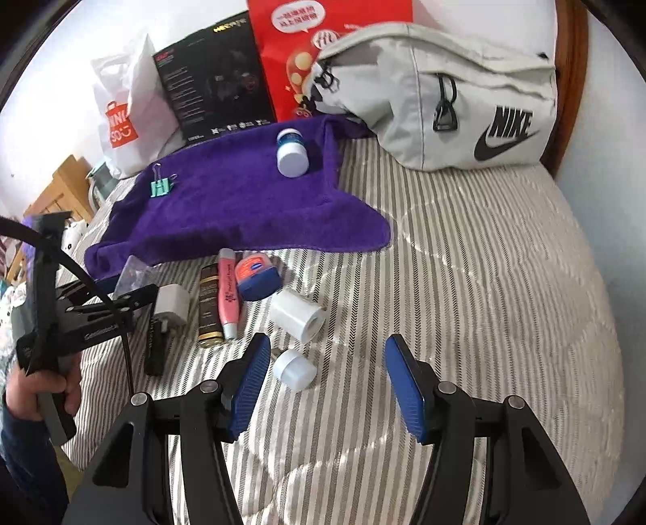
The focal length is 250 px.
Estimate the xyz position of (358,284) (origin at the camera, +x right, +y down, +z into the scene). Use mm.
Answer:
(24, 8, 198)

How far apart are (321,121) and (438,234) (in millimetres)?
220

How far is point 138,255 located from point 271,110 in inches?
12.46

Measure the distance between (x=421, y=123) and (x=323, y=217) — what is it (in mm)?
151

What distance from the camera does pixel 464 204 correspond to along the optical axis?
23.3cm

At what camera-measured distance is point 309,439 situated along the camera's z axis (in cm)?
13.8

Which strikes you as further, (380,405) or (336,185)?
(336,185)

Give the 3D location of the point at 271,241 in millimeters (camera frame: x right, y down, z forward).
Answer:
(-51, -30, 217)

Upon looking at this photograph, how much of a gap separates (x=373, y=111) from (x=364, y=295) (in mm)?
208

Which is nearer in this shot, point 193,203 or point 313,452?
point 313,452

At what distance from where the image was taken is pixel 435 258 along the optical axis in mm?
204

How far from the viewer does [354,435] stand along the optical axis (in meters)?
0.138

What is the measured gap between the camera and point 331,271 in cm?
20.7

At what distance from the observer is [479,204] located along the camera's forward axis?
233 mm

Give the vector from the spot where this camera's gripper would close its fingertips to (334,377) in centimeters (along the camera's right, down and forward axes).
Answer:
(0.3, 3.4, 3.2)

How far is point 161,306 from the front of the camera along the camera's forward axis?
0.592 ft

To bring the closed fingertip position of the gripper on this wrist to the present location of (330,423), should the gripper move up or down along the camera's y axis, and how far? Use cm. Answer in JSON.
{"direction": "down", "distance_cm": 6.2}

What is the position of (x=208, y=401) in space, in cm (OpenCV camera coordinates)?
(-3.7, 4.0, 6.4)

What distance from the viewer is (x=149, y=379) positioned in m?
0.168

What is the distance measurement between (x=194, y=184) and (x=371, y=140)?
26.6cm

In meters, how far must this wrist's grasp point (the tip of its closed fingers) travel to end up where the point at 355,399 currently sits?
0.055

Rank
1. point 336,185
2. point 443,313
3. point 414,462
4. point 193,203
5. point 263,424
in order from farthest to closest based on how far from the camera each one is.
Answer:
point 193,203 > point 336,185 > point 443,313 > point 263,424 > point 414,462

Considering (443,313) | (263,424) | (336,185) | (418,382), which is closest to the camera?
(418,382)

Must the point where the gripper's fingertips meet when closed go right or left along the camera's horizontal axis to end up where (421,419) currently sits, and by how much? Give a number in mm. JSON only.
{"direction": "right", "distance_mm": 29}

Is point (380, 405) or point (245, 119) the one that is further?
point (245, 119)

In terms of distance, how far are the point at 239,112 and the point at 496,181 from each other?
0.427 meters

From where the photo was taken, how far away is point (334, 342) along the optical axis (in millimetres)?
175
